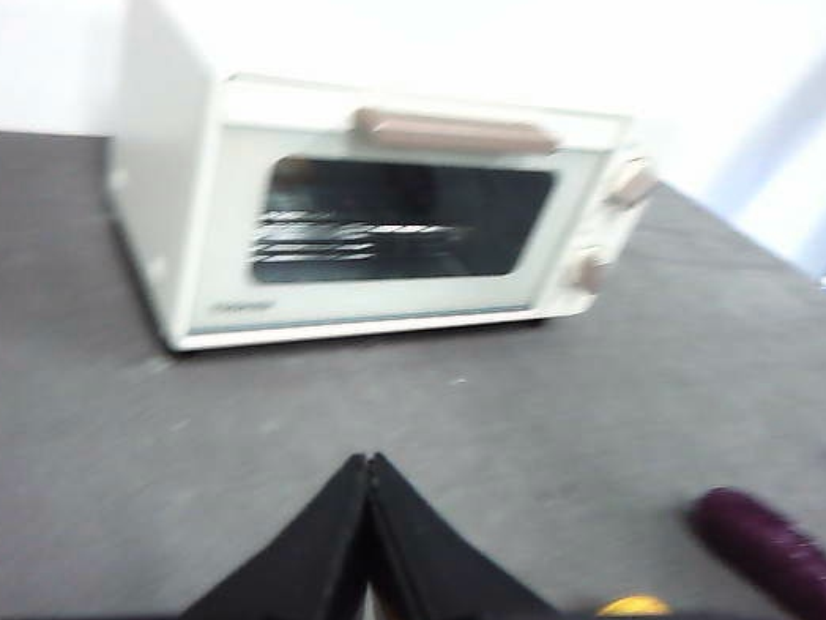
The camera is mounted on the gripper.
Input: How far away along the pointing direction is the eggplant from the gripper fingertips, in inches? Digits only.
Output: 10.5
Input: Is the fingertip distance to the handle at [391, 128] shorter than 5 inches?
Output: no
Input: Tell me if the eggplant is further right than the fingers.
Output: yes
